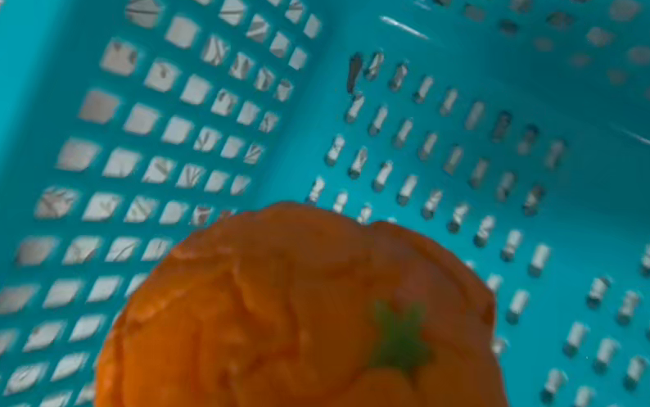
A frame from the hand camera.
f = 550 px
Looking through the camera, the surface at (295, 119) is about 0.18 m away.
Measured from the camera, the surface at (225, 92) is 0.15 m away.
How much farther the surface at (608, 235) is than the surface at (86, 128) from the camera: 0.06 m.
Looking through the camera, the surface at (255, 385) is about 0.07 m away.
